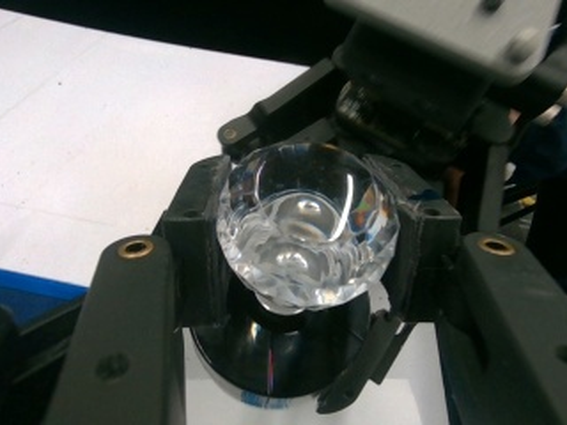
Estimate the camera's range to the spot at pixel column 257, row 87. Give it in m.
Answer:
The camera is 0.399 metres from the spot at pixel column 257, row 87.
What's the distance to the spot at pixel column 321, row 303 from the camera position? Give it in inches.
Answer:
Estimated at 3.0 inches.
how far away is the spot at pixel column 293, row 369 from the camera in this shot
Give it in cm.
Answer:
9.8 centimetres from the camera.
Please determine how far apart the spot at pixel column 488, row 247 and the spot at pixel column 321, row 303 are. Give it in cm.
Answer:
Somewhere around 3.4 centimetres.
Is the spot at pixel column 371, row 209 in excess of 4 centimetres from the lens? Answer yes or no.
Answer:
Yes
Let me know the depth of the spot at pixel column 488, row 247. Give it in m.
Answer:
That's 0.075 metres.
